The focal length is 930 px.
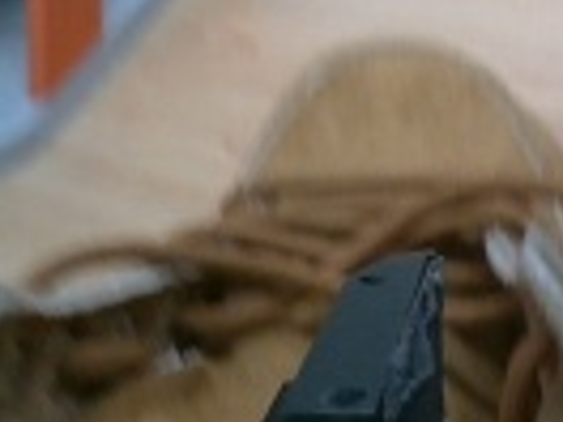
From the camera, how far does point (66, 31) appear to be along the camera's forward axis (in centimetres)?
37.0

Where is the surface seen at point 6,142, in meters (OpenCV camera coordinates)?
(-0.091, -0.023, 0.359)

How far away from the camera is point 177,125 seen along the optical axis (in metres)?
0.363

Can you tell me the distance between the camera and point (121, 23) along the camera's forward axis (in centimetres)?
39.5

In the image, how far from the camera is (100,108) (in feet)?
1.244

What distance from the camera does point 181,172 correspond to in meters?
0.346

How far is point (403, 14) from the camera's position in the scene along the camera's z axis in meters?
0.379

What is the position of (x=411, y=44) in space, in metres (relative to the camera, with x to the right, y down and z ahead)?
(0.051, -0.065, 0.364)

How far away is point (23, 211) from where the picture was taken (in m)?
0.351

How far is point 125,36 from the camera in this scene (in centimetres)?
39.8

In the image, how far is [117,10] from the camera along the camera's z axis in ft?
1.313
